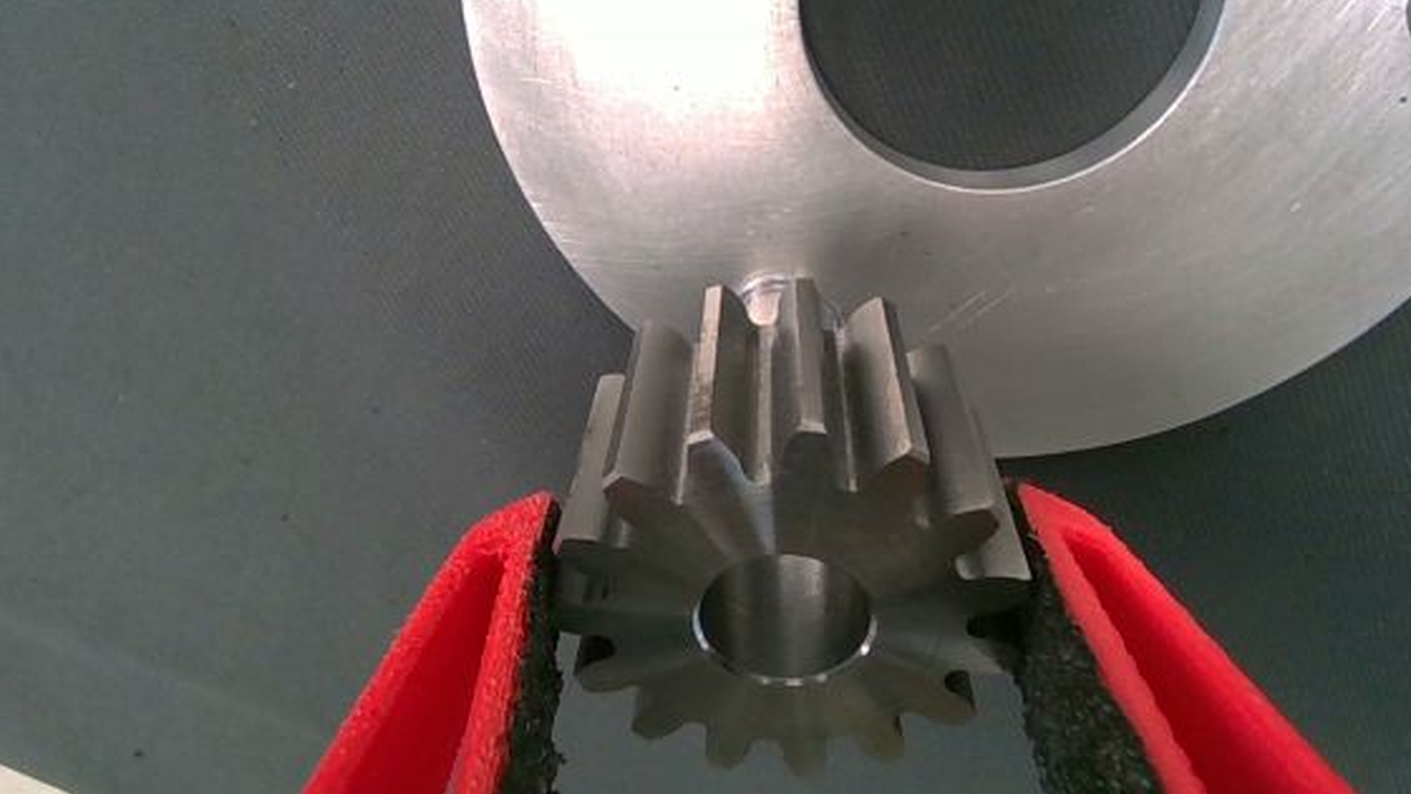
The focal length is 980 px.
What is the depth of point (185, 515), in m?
0.18
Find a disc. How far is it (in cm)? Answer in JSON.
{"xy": [1122, 286], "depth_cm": 12.9}
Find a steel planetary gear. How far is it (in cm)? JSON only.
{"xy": [787, 538], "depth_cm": 8.0}
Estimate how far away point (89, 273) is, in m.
0.16
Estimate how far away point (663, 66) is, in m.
0.12
